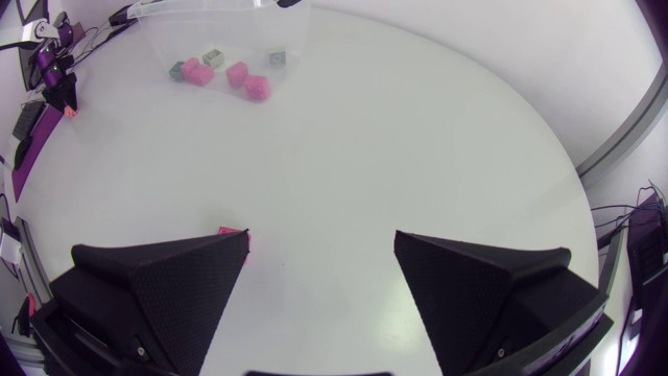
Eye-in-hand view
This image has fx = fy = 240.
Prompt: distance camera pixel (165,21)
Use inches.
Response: 8.6 in

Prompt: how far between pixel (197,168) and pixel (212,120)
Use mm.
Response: 83 mm

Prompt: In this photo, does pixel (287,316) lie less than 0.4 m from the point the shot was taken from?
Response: Yep

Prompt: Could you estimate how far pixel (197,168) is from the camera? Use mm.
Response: 278 mm

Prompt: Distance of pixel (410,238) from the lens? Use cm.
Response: 8.8 cm

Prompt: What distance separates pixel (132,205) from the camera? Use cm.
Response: 24.3 cm

